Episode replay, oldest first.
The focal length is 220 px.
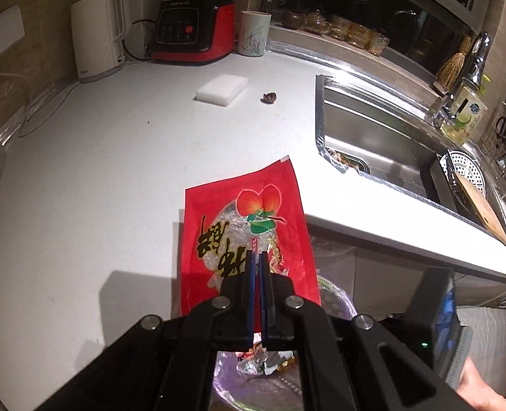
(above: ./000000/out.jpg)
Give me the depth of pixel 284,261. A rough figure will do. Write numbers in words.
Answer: one hundred thirty-four millimetres
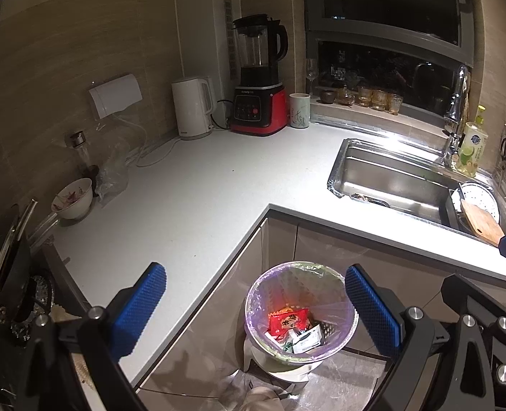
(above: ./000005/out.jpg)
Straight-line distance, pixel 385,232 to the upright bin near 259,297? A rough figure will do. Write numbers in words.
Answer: three hundred twenty-eight millimetres
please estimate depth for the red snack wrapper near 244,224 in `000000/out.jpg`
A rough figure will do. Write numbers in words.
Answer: one hundred fifty-one millimetres
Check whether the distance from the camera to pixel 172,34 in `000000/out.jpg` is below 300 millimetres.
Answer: no
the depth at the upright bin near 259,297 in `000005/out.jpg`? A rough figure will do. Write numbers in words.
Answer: five hundred six millimetres
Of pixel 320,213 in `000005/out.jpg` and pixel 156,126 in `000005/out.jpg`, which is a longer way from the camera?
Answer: pixel 156,126 in `000005/out.jpg`
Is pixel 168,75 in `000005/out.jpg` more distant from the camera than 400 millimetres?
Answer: yes
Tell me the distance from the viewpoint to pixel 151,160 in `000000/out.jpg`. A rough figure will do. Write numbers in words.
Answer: two hundred sixty-six millimetres
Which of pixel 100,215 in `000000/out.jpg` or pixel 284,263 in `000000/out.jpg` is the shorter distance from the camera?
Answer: pixel 284,263 in `000000/out.jpg`
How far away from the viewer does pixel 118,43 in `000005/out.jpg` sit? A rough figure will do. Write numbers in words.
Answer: five hundred sixteen millimetres
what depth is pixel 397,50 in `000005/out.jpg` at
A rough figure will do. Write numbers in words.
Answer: six hundred fifty millimetres
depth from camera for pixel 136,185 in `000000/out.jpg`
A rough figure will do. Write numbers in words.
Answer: two hundred forty-one millimetres
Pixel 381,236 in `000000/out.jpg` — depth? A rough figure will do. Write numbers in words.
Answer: two hundred forty-eight millimetres
